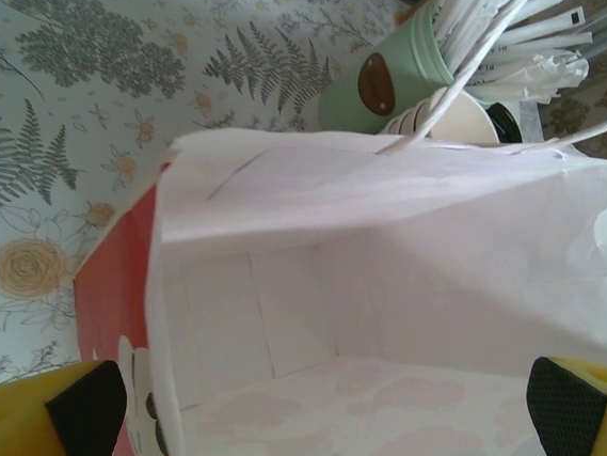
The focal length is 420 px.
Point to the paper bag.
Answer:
(420,236)

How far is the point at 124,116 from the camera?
1.101ft

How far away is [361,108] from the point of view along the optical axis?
396 mm

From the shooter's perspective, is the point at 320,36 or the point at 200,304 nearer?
the point at 200,304

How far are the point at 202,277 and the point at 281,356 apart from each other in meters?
0.098

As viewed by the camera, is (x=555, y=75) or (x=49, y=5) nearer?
(x=555, y=75)

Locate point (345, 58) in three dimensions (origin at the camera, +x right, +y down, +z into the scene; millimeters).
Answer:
(50, -202, 491)

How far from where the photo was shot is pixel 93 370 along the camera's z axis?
0.086 meters

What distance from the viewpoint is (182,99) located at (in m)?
0.367

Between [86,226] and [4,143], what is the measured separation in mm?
76

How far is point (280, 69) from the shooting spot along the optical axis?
0.433 metres

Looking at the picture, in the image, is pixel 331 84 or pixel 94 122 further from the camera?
pixel 331 84

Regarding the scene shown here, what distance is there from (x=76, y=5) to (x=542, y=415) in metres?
0.404

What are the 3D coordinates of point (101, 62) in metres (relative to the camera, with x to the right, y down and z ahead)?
(-0.162, -0.133, 0.336)

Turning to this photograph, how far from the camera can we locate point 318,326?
391 millimetres

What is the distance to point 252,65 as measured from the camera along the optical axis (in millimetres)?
415

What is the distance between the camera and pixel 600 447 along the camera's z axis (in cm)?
7.0

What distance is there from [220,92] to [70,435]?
0.353 meters
